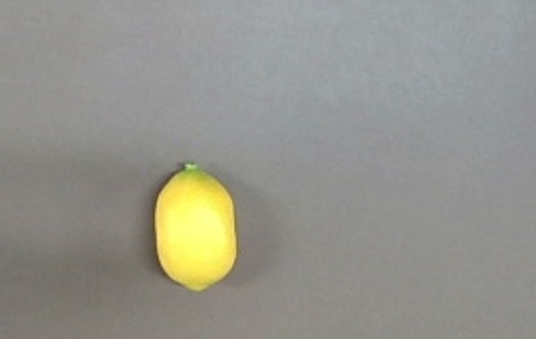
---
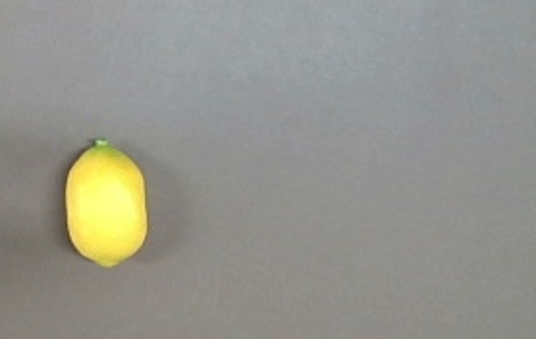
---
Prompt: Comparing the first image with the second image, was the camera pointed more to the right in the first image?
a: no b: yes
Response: a

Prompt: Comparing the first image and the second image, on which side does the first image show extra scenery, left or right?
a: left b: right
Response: a

